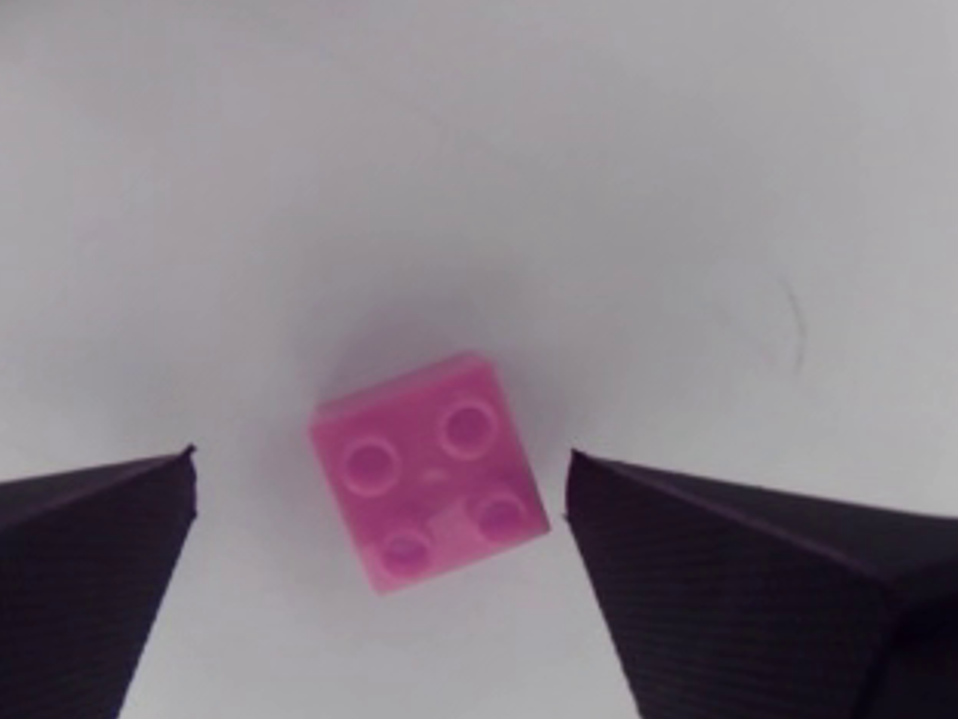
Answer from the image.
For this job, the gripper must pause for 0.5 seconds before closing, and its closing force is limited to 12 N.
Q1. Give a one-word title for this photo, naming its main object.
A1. Brick

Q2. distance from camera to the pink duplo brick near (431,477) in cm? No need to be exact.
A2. 11 centimetres

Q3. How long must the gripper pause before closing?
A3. 0.5 seconds

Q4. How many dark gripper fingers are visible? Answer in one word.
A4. Two

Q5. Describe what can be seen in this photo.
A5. A pink toy brick with four round studs sits on a plain, pale surface. Two dark, ridged gripper fingers reach in from the left and right, one on each side of the brick.

